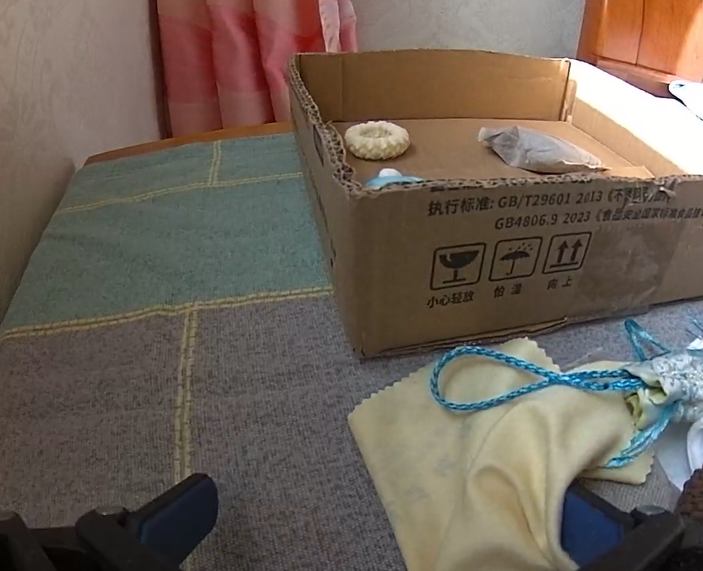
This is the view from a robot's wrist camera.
delta depth the pink curtain at [252, 11] vs the grey pouch at [541, 152]? No need to be exact. About 15 inches.
Which is the closer of the two, the cardboard box at [521, 239] or the cream scrunchie at [380, 140]? The cardboard box.
dist the spot at [456, 205] to the pale yellow cloth at [487, 447]? No need to be exact. About 3 inches.
From this vantage point, how far off is the pale yellow cloth at [487, 447]? No need to be exact. About 6 inches.
